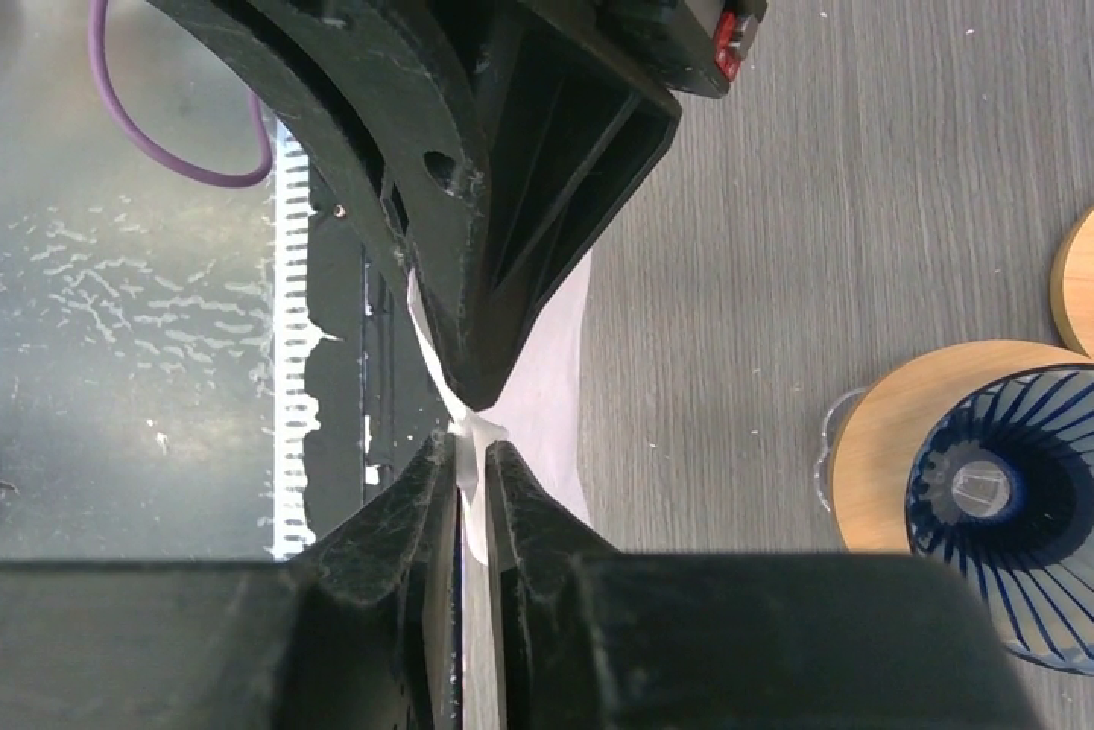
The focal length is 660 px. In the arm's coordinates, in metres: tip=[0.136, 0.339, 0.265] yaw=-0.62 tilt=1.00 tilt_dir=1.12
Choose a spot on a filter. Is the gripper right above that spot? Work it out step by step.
Filter: pixel (1018, 493)
Going straight down, the gripper lands at: (582, 444)
Error right in the picture ≈ 0.185 m
Error up in the picture ≈ -0.019 m
Picture right, in the arm's axes = (cos(yaw), sin(yaw)) = (cos(-0.62), sin(-0.62)) = (0.814, -0.581)
Picture up, in the arm's axes = (-sin(yaw), cos(yaw)) = (0.581, 0.814)
Move = error right · picture right + error up · picture up = 0.185 · (0.814, -0.581) + (-0.019) · (0.581, 0.814) = (0.140, -0.123) m
Target = tip + move = (0.136, 0.339) + (0.140, -0.123) = (0.276, 0.216) m
Length of the move = √(0.140² + (-0.123)²) = 0.186 m
Lined up (within 0.02 m)? 0.186 ≥ 0.02, so no
